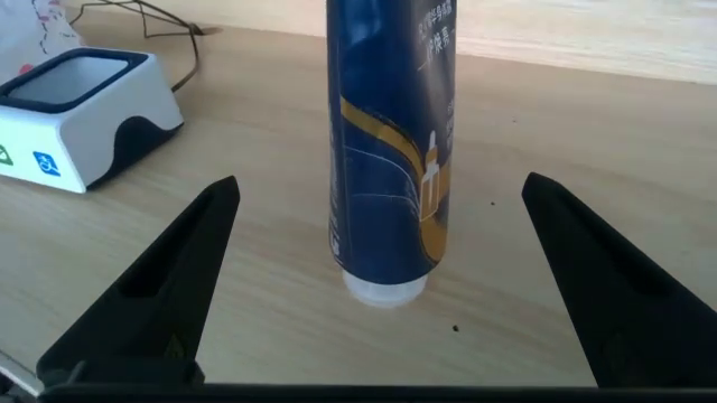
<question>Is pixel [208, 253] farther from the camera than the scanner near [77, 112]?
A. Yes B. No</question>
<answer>B. No</answer>
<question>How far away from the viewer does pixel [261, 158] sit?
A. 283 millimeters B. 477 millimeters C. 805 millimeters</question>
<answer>A. 283 millimeters</answer>
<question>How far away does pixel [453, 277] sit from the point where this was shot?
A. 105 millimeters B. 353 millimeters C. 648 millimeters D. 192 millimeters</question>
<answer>D. 192 millimeters</answer>
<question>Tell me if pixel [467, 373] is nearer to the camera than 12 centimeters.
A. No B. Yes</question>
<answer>A. No</answer>
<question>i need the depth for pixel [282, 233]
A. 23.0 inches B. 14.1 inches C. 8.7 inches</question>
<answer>C. 8.7 inches</answer>
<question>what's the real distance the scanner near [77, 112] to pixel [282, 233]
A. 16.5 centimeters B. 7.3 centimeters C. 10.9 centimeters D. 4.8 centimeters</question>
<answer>A. 16.5 centimeters</answer>
